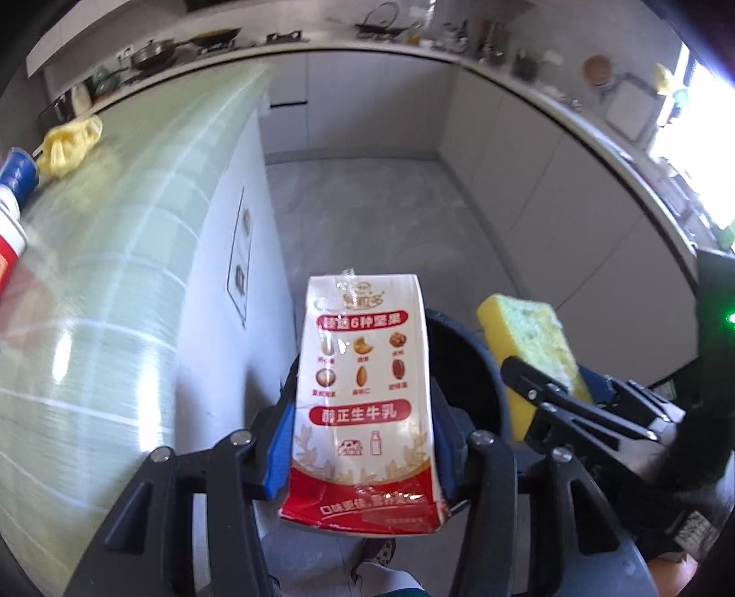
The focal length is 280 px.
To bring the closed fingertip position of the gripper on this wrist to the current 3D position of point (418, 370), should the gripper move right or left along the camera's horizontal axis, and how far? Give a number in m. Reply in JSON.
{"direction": "right", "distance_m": 0.021}

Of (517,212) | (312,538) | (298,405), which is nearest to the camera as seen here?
(298,405)

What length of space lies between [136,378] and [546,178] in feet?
3.867

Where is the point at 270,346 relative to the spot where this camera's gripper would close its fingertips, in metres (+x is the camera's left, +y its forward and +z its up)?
(0.155, 0.341, -0.022)

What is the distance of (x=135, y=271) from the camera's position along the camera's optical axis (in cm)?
8.2

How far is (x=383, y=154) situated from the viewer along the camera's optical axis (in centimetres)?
155.9

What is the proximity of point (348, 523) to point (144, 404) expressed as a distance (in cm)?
7.7

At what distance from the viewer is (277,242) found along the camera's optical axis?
27.56 inches

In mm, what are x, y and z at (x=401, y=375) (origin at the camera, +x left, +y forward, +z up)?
(-15, 96, -22)

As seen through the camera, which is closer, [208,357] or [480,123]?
[208,357]

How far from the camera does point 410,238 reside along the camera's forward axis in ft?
4.086

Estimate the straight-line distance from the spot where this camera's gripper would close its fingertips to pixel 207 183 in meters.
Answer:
0.145

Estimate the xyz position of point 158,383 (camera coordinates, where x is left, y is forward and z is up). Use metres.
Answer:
(0.072, 0.079, -0.025)

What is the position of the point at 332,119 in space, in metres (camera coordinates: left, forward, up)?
(0.150, 1.305, 1.095)

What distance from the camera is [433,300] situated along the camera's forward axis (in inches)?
42.59

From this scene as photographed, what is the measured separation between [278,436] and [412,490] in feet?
0.148

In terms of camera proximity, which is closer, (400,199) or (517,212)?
(517,212)

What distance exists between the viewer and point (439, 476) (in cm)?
7.3

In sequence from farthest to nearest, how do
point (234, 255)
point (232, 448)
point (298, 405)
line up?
point (234, 255)
point (298, 405)
point (232, 448)

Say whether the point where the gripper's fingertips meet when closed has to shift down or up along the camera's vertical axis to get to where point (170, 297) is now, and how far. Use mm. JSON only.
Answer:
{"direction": "up", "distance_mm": 41}

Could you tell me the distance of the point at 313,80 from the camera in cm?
106.3

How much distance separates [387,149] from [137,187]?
5.746ft

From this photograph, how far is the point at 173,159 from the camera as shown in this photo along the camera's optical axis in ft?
0.384

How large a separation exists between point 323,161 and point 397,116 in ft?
1.745

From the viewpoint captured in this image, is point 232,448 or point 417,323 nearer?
point 232,448

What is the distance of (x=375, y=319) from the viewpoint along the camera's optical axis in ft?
0.362

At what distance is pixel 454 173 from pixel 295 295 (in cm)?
117.6
